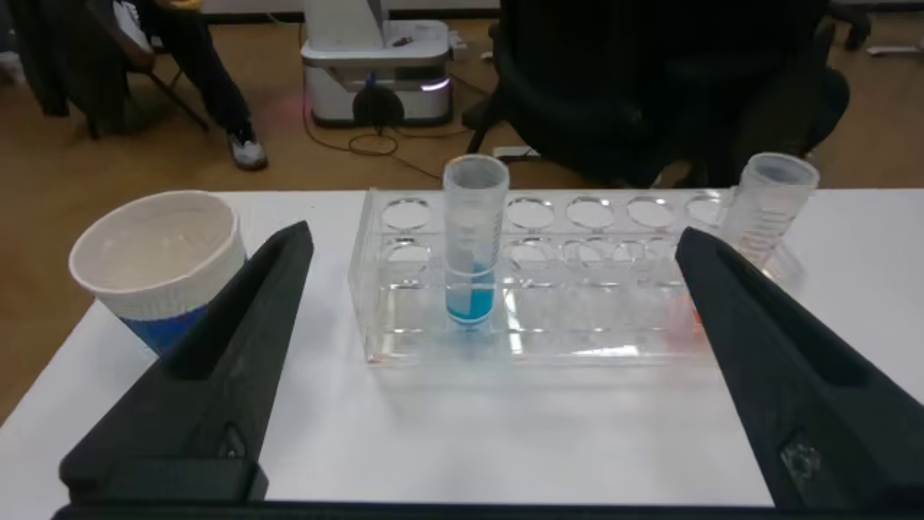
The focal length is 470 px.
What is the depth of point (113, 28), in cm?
139.7
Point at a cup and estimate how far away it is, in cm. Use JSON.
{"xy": [159, 254], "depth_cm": 25.1}
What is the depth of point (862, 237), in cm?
35.8
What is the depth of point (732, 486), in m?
0.230
